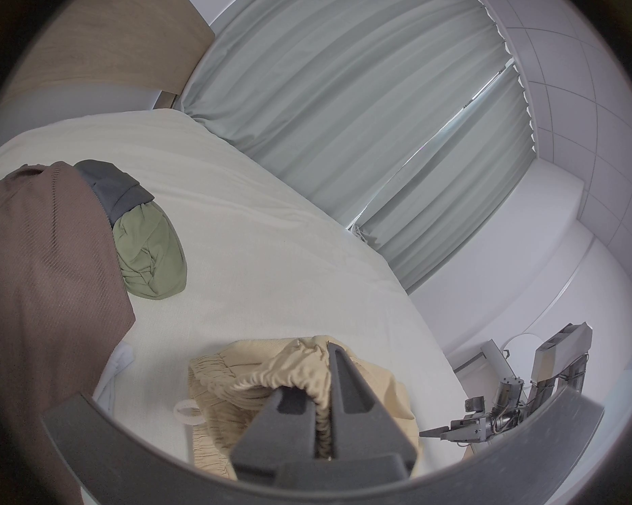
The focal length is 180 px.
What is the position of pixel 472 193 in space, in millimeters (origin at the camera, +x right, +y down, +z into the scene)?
(1540, -591, 1318)

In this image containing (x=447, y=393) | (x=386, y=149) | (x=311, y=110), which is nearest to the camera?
(x=447, y=393)

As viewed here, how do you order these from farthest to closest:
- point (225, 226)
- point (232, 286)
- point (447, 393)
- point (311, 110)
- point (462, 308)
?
point (462, 308)
point (311, 110)
point (447, 393)
point (225, 226)
point (232, 286)

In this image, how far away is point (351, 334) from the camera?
390 millimetres

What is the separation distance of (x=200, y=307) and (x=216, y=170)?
49.8cm

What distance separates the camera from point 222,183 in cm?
47.6

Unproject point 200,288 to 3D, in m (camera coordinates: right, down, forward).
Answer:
(-0.165, 0.052, 0.222)

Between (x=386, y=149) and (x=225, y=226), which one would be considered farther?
(x=386, y=149)

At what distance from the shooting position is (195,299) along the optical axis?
0.21 m

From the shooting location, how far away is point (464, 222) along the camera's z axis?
151.5 cm

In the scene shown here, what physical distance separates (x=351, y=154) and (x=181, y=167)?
38.72 inches

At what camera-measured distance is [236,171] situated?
631 millimetres

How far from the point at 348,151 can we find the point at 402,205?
2.037ft

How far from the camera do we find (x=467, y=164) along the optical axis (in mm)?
1138

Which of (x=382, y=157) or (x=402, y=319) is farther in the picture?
(x=382, y=157)

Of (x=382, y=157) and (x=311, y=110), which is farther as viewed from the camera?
(x=382, y=157)

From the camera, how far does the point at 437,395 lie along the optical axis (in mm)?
420

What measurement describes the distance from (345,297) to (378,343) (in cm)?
16.4

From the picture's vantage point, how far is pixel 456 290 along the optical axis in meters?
1.65

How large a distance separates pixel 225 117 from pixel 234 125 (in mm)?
75

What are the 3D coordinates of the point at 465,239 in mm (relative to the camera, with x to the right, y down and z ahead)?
(1762, -164, 1678)

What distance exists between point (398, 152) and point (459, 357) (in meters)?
2.32

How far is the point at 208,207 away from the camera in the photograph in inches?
13.97
